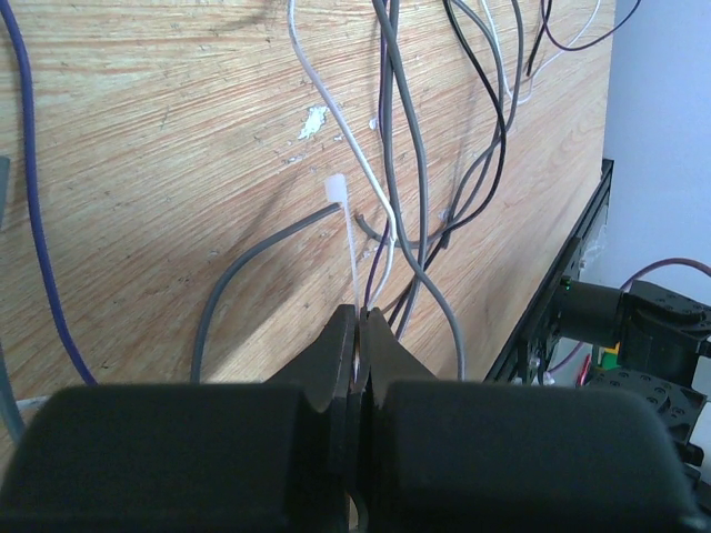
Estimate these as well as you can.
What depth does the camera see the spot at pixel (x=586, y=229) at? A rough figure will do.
23 in

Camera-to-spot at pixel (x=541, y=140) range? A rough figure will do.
14 in

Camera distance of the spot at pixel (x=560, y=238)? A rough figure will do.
19 in

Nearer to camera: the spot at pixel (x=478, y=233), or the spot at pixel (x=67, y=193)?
The spot at pixel (x=67, y=193)

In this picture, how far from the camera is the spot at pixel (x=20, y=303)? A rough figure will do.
4 in

